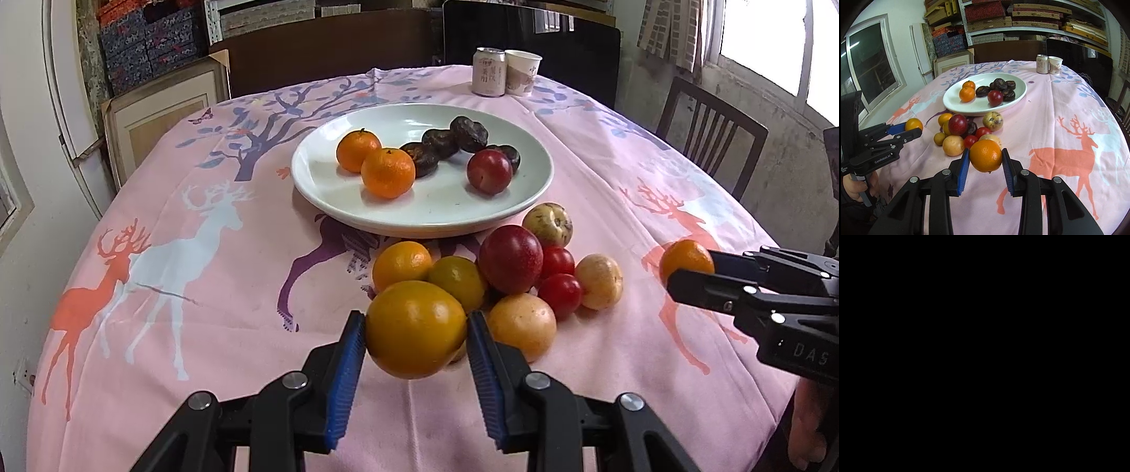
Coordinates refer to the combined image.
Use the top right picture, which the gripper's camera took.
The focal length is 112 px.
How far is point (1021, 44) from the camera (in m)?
0.962
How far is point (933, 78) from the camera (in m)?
1.491
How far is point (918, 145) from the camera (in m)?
0.232
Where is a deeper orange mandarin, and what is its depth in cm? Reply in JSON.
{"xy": [986, 155], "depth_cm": 10.5}
